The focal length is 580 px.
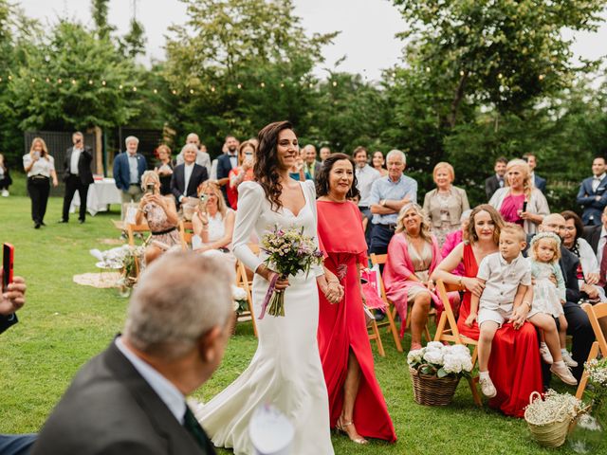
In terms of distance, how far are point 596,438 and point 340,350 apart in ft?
6.60

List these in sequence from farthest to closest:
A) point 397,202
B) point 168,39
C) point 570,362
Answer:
point 168,39, point 397,202, point 570,362

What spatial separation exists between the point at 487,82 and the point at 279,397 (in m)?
12.2

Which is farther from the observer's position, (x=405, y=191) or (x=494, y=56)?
(x=494, y=56)

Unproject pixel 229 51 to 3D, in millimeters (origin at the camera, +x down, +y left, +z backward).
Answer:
(-7298, 3049, -24234)

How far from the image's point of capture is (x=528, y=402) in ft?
16.6

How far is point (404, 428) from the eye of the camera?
4.71m

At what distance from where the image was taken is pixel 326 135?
1639 centimetres

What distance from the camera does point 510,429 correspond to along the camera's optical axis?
4.80m

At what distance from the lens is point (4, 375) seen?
5.33 m

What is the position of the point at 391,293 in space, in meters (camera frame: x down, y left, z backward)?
(0.78, -1.04, -6.95)

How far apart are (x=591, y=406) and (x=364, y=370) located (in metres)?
1.81

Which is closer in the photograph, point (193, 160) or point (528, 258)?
point (528, 258)

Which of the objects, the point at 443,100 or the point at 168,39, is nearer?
the point at 443,100

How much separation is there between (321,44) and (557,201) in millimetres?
17076

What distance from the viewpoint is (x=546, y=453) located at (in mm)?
4363

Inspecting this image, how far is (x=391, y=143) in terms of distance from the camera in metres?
13.8

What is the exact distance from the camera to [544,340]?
536 cm

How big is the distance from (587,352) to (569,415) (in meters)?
1.51

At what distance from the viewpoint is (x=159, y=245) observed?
845 centimetres

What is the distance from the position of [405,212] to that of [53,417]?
5.98 meters

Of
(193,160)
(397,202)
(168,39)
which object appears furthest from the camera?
(168,39)

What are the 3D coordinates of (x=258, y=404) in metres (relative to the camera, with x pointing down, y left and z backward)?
(1.18, 0.30, -3.91)
